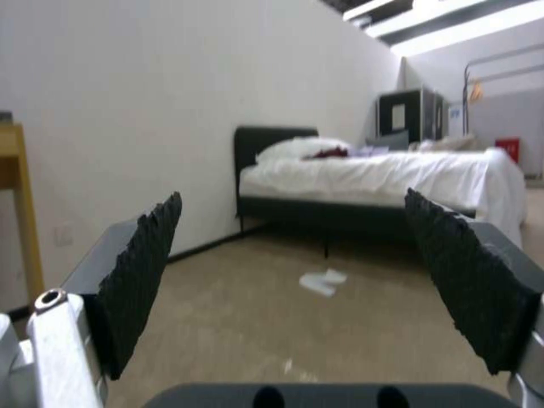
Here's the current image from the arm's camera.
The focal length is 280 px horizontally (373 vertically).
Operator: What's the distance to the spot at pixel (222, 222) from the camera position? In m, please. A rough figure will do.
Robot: 2.65
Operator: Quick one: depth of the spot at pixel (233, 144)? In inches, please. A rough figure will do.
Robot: 106
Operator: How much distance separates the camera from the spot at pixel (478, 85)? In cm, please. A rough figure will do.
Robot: 513
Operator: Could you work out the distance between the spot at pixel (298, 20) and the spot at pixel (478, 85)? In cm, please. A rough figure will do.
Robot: 396
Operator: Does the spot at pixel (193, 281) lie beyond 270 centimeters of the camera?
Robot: No
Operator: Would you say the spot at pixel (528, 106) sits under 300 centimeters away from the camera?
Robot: No
